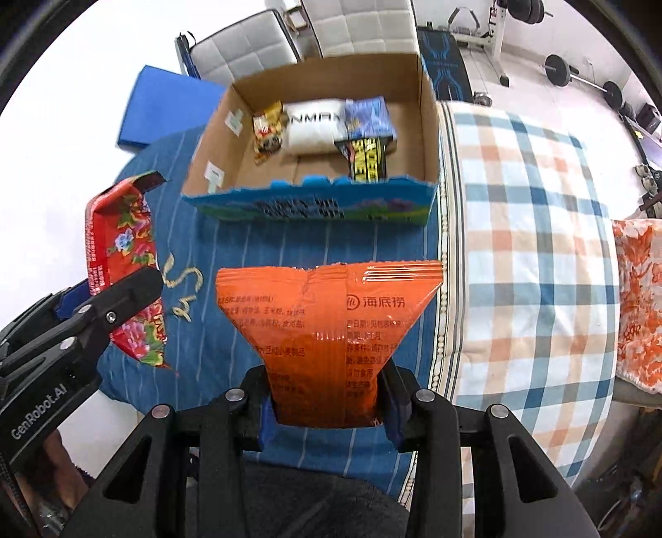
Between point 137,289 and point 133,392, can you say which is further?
point 133,392

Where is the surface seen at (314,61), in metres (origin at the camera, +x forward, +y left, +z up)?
(0.297, 0.023, 0.353)

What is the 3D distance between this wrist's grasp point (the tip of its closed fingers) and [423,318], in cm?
21.5

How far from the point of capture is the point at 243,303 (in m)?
0.087

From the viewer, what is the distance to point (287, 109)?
36.1 centimetres

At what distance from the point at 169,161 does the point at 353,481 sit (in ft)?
2.408

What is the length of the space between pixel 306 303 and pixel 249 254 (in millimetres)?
331

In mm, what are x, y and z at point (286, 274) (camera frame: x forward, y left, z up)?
(91, 15, 2)

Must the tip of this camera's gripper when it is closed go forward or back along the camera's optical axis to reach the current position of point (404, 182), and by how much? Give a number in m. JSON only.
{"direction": "forward", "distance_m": 0.095}

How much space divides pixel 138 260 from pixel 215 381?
0.333m

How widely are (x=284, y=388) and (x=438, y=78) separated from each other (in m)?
1.594

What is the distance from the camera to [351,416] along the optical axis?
9.0cm

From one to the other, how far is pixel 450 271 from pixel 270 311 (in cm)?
28.5

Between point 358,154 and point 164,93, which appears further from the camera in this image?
point 164,93

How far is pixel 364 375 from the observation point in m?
0.084

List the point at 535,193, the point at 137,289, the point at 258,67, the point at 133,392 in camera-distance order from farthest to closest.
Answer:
the point at 258,67, the point at 133,392, the point at 535,193, the point at 137,289

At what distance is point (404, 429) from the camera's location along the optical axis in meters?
0.067

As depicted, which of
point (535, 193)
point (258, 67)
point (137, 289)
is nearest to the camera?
point (137, 289)

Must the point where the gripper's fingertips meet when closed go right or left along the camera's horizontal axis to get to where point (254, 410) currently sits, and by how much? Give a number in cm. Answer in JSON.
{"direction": "left", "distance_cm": 2.6}

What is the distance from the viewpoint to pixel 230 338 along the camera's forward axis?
1.226ft

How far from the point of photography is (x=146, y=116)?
0.509 metres

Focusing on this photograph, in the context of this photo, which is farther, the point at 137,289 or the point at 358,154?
the point at 358,154

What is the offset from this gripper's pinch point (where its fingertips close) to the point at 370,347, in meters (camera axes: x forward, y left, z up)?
(-0.047, -0.012, 0.015)

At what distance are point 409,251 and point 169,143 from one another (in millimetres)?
624

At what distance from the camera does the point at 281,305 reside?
85 mm

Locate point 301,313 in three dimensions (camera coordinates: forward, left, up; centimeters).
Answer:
(8.4, 0.9, -1.1)

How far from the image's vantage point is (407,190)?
0.776 feet
